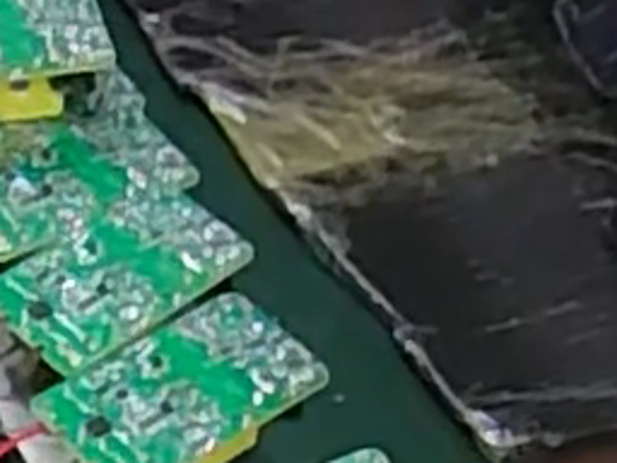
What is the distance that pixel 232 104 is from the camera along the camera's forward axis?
0.53m

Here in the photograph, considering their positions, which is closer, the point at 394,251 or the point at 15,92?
the point at 15,92

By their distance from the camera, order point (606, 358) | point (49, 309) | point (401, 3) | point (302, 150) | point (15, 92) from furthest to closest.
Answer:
point (401, 3) > point (302, 150) > point (606, 358) > point (15, 92) > point (49, 309)

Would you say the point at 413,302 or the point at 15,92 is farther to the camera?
the point at 413,302

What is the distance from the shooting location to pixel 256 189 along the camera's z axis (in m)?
0.51

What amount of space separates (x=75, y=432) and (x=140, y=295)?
4.7 centimetres

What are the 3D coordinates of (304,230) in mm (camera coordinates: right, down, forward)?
(-1, 0, 490)

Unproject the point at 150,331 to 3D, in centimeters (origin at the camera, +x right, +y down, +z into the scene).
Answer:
(-3.8, 2.4, 35.6)

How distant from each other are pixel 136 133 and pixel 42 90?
2.9 centimetres

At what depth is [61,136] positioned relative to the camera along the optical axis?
0.40 metres

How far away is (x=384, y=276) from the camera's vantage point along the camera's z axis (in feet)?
1.56

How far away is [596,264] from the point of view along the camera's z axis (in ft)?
1.62

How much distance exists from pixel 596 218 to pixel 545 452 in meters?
0.11

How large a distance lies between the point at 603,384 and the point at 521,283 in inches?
1.77

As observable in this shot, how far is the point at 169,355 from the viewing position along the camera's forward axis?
0.35 metres

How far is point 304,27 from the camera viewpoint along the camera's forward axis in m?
0.57

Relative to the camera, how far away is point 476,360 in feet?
1.48

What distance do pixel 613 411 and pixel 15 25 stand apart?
0.21 meters

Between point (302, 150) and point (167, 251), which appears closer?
point (167, 251)

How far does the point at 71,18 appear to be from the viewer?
403 millimetres

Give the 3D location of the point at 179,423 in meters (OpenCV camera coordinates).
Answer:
(-0.029, 0.044, 0.336)

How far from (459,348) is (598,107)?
14.0 centimetres

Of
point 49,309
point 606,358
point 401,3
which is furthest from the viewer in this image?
point 401,3
